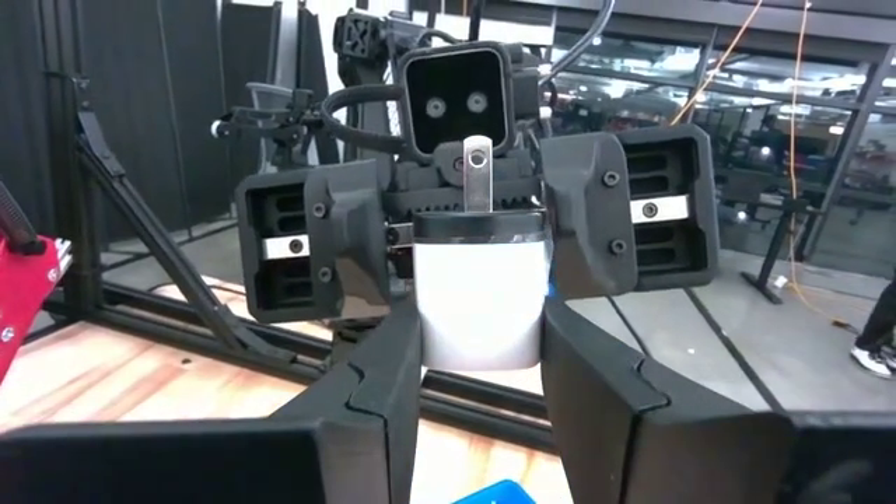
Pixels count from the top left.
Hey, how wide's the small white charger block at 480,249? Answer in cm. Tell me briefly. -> 2.8 cm wide.
